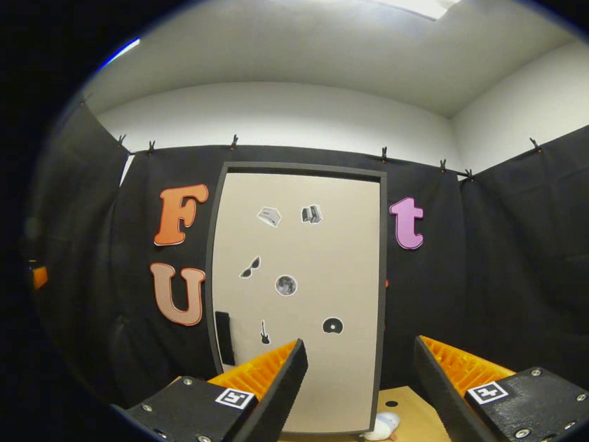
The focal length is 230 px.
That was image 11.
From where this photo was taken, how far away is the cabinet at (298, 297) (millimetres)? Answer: 416mm.
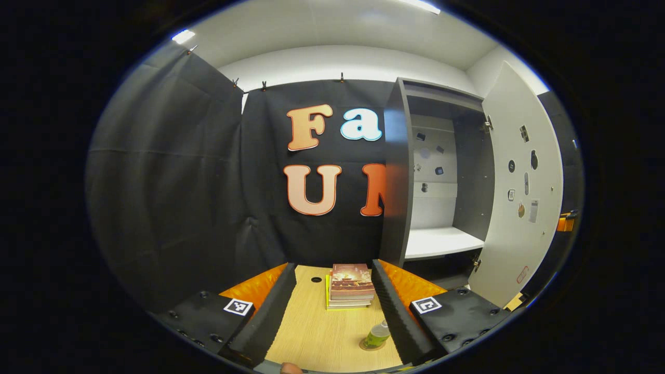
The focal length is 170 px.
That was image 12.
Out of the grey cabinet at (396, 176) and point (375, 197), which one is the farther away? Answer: Point (375, 197) is farther.
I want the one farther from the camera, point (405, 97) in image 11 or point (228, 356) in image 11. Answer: Farther: point (405, 97) in image 11
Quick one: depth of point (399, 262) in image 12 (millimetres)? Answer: Around 445mm.
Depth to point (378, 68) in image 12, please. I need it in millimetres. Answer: Maybe 1194mm.
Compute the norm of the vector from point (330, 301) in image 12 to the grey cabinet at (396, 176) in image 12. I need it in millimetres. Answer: Best guess: 607mm.
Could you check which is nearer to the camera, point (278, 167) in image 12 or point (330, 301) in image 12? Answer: Point (330, 301) in image 12 is nearer.
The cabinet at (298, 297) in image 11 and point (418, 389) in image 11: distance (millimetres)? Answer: ~1158mm
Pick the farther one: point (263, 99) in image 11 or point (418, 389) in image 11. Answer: My answer is point (263, 99) in image 11.
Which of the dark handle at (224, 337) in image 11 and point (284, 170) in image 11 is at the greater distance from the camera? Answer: I'd go with point (284, 170) in image 11.
